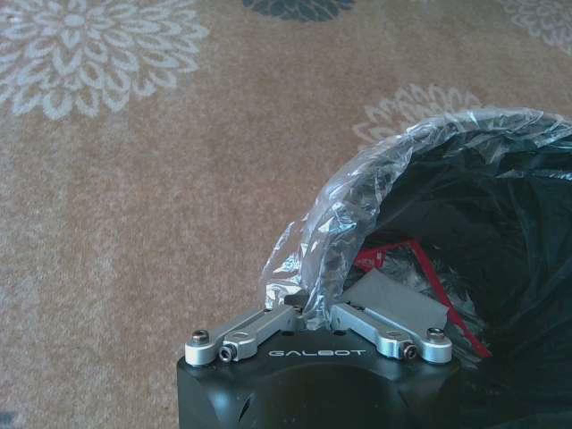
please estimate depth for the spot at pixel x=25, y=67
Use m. About 0.556 metres.
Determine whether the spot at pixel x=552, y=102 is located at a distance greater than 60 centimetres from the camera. yep
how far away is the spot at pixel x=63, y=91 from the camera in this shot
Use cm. Around 55.1 centimetres.
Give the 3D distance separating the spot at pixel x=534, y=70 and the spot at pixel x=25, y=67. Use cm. Approximately 106.6 centimetres.
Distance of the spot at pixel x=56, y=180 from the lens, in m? Around 0.486 metres.
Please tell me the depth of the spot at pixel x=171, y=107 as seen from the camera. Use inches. It's 22.8 inches away.
